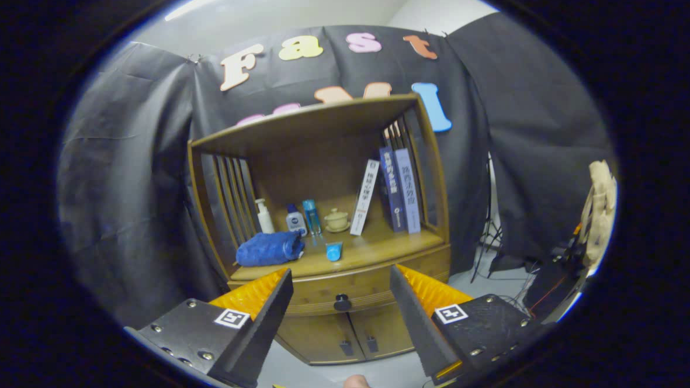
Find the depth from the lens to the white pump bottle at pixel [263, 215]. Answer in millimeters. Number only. 606
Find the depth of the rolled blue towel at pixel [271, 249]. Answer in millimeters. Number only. 427
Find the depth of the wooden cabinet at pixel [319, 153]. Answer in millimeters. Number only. 702
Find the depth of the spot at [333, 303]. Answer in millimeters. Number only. 366
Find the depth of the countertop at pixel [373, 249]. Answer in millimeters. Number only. 448
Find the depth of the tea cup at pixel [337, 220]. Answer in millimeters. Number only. 620
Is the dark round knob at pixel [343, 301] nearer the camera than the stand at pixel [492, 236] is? yes
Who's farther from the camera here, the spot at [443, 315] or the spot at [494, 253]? spot at [494, 253]
